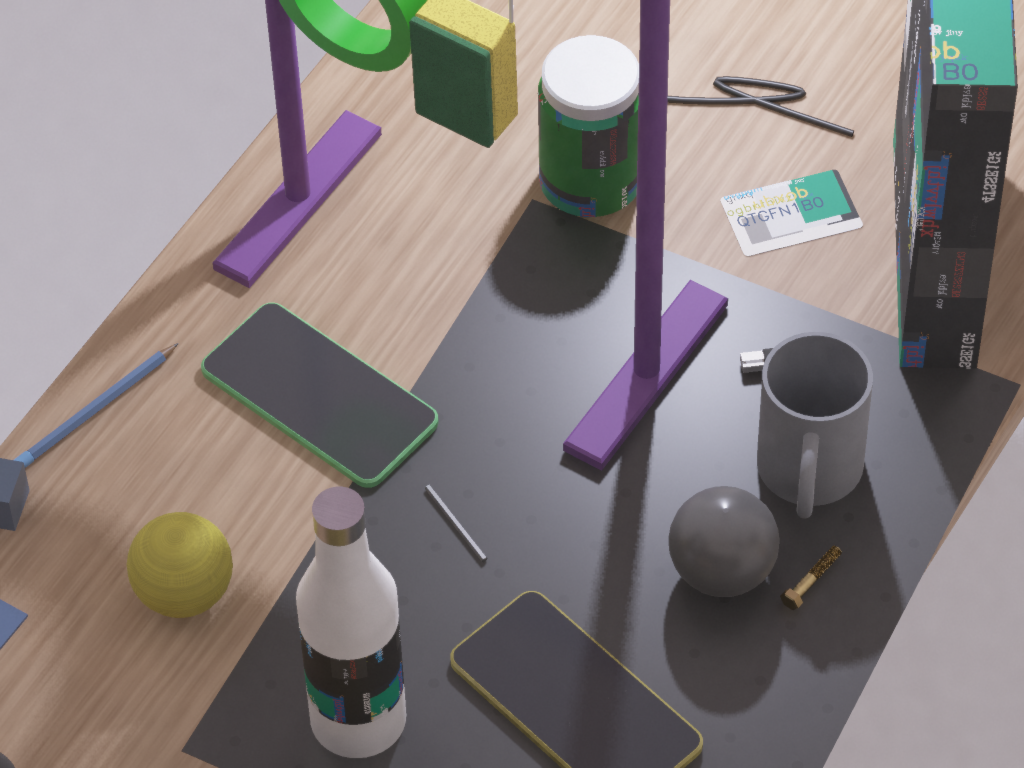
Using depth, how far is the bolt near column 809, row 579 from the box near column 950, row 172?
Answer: I get 0.27 m.
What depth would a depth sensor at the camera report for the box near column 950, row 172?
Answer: Somewhere near 2.28 m.
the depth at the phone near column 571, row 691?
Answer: Roughly 2.29 m from the viewpoint.
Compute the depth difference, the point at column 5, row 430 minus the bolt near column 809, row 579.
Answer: My estimate is 1.22 m.
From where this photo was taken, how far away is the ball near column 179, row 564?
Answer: Roughly 2.29 m.
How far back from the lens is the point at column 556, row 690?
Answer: About 2.29 m from the camera.
